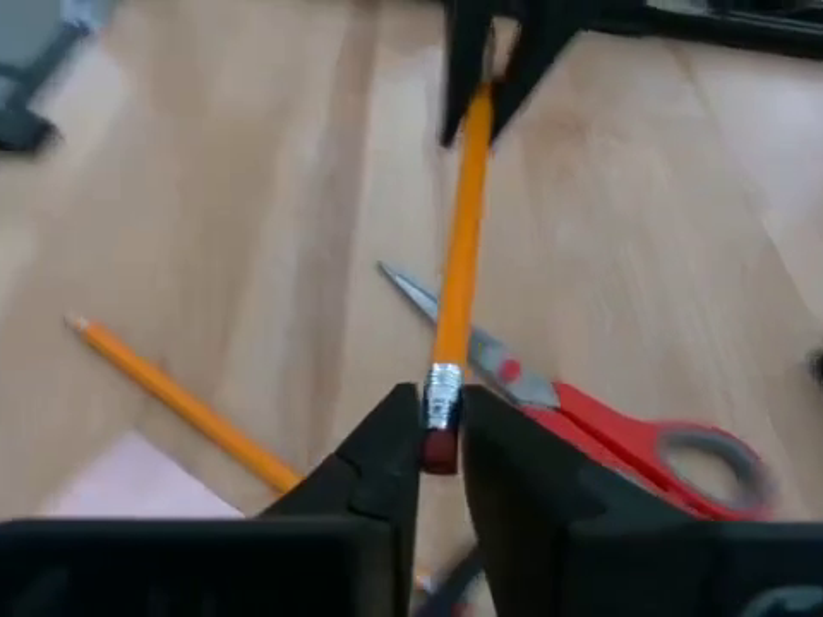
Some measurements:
Q: From the camera's view, to sweep the scissors away from the gripper, do you sweep to the left?
A: No.
Q: To get the scissors out of the picture by the longest sideways route, do I slide it left or right?
A: Left.
